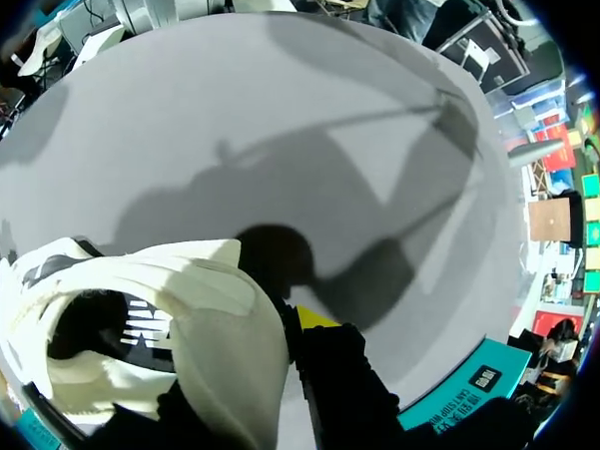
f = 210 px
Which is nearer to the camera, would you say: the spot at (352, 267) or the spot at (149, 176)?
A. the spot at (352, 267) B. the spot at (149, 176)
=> B
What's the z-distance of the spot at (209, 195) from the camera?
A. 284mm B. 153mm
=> B
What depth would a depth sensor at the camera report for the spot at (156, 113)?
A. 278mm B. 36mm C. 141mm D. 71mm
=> C
